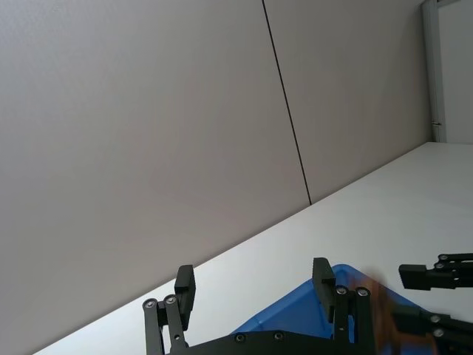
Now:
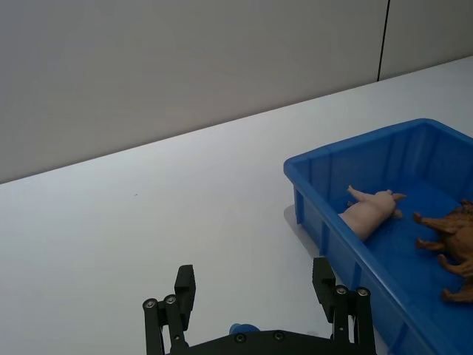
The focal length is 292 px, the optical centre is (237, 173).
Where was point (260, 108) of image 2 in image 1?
[208, 256]
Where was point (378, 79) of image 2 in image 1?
[310, 202]
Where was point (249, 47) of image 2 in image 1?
[185, 208]
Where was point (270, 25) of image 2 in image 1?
[199, 186]
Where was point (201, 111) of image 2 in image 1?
[149, 274]
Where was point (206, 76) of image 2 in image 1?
[149, 242]
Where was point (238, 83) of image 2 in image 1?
[181, 240]
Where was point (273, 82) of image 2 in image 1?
[214, 230]
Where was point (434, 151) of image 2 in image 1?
hidden
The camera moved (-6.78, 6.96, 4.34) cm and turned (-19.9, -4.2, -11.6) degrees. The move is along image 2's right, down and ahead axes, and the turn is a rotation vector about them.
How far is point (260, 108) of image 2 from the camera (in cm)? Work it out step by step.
Match in image 1: (208, 256)
Lens distortion: small
With the camera's turn undone = (208, 256) rotated by (19.9, 4.2, 11.6) degrees = (225, 148)
Shift in y = 148 − 108 = 40 px
Pixels from centre = 148 − 173 = -25 px
Depth = (focal length × move down − pixels from centre × move ahead) ÷ shift = (292 × 6.96 − (-25) × 4.34) ÷ 40 = (2032.32 − (-108.5)) ÷ 40 = 2140.82 ÷ 40 = 53.5 cm
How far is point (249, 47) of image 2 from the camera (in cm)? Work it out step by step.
Match in image 1: (185, 208)
Lens distortion: small
With the camera's turn undone = (185, 208) rotated by (19.9, 4.2, 11.6) degrees = (210, 97)
Shift in y = 97 − 47 = 50 px
Pixels from centre = 97 − 173 = -76 px
Depth = (focal length × move down − pixels from centre × move ahead) ÷ shift = (292 × 6.96 − (-76) × 4.34) ÷ 50 = (2032.32 − (-329.84)) ÷ 50 = 2362.16 ÷ 50 = 47.2 cm
